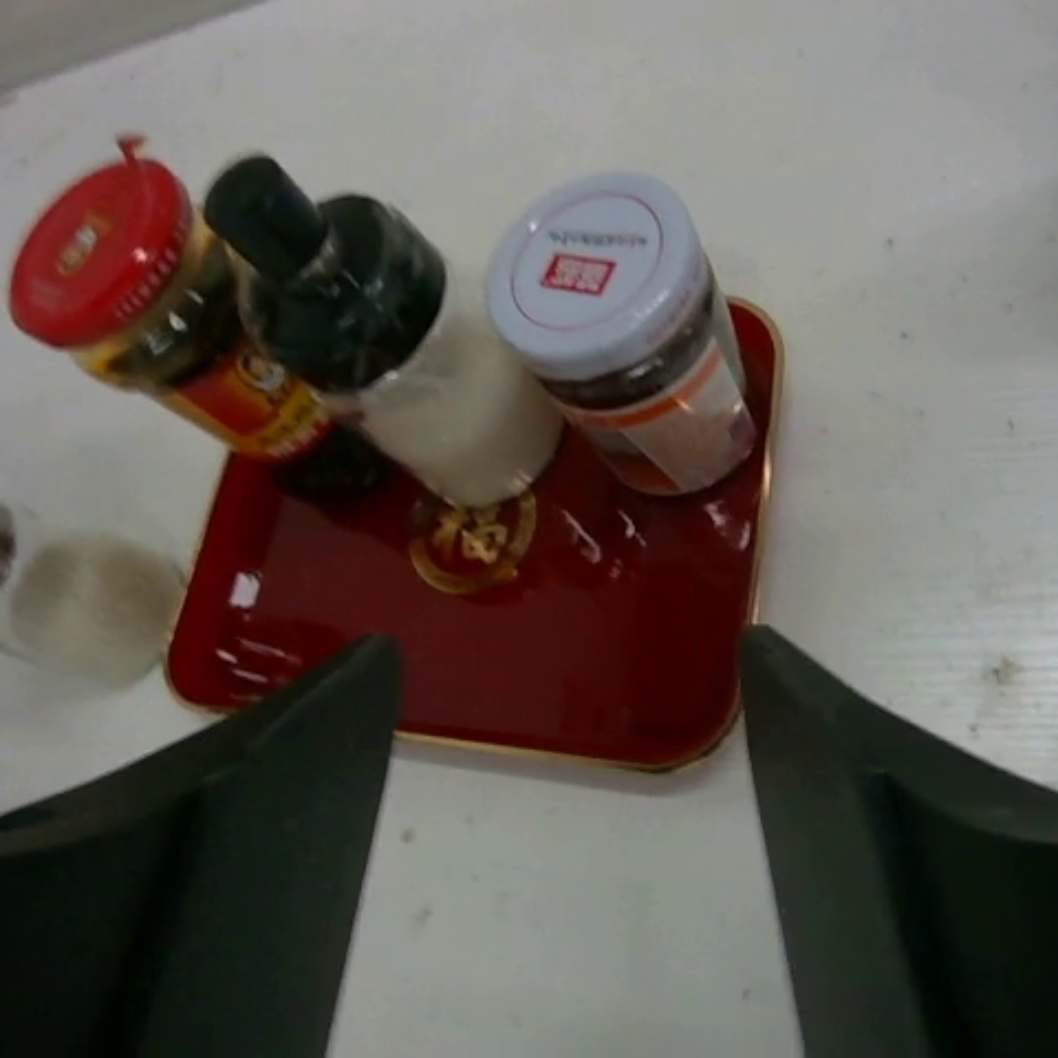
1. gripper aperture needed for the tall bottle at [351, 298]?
5.5 cm
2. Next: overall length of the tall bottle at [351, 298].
14.3 cm
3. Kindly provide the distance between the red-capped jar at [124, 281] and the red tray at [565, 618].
17.1 cm
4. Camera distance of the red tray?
30.6 cm
